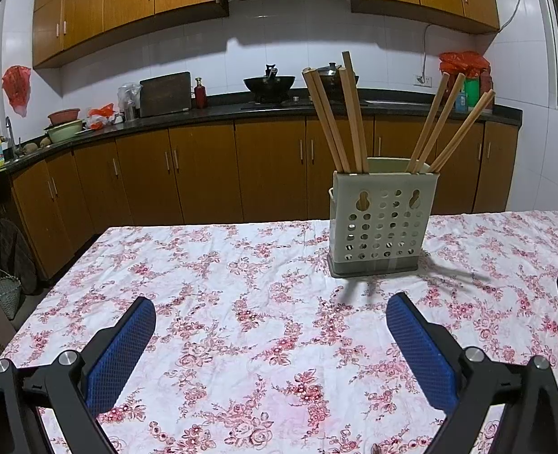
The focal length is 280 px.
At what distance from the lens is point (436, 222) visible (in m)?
0.478

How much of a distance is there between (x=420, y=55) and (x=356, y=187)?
2.092 metres

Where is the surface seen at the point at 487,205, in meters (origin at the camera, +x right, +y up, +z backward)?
(1.490, 0.141, -1.575)

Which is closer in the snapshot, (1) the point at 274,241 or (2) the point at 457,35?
(1) the point at 274,241

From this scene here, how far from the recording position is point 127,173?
1511 mm

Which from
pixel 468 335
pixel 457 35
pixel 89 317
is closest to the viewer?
pixel 468 335

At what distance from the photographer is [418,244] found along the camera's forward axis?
0.345 metres

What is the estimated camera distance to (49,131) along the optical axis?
5.120ft

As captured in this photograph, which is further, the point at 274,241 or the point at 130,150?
the point at 130,150

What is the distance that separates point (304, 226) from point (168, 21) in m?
1.872

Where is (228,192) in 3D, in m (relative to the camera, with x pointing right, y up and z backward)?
(-0.288, 0.195, -1.571)

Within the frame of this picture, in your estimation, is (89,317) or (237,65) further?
(237,65)

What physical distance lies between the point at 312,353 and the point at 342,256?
0.136 metres

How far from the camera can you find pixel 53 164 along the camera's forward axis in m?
1.262

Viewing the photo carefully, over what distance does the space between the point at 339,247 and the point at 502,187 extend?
195.3cm

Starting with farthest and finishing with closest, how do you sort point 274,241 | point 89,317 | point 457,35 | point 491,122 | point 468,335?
point 457,35 → point 491,122 → point 274,241 → point 89,317 → point 468,335

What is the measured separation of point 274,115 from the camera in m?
1.370

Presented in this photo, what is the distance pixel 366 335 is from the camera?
0.270 m

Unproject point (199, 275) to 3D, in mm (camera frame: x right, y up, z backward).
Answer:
(-110, -68, -375)

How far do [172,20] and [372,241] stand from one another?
77.33 inches

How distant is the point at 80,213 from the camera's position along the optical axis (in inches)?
60.78

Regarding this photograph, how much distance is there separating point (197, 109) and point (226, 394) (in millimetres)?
1855

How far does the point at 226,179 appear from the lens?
153.2cm
